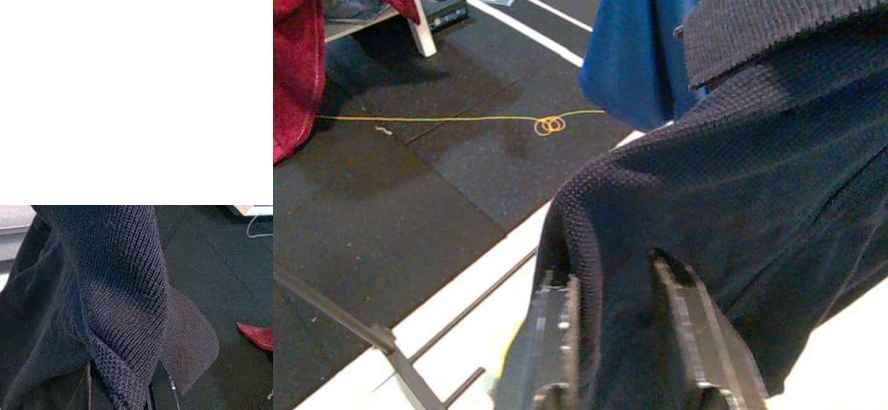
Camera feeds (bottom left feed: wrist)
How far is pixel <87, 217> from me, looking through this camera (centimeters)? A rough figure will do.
9 centimeters
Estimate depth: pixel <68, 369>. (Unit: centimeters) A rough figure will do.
12 centimeters
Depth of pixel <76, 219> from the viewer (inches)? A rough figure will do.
4 inches
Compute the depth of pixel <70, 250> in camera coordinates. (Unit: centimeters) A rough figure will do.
10 centimeters
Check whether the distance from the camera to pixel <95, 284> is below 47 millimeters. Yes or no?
No
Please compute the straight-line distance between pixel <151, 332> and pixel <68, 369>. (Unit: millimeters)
50 millimeters
